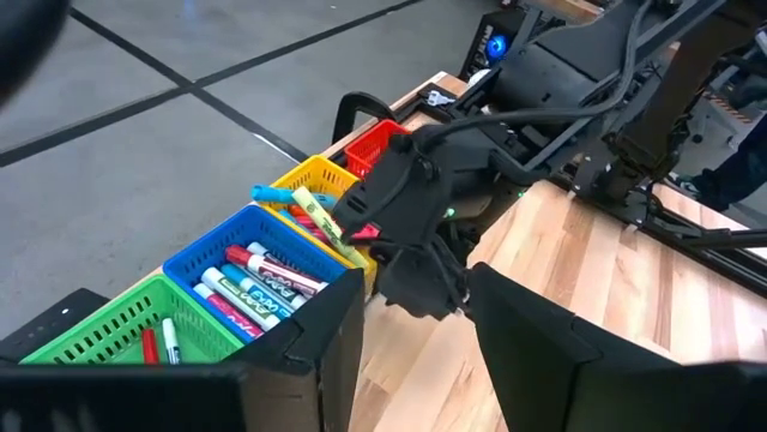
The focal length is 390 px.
Should the hand be moved left or right to match up with the red-capped marker at (241,257)? -> Left.
Compute the lateral displacement of the blue bin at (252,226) from the center of the fingertips. -> Left by 0.156m.
Forward gap along the gripper's axis between gripper tips and the blue bin? -> 0.296m.
What forward advance puts the fingertips level with the red-capped marker at (241,257)? -> 0.262m.
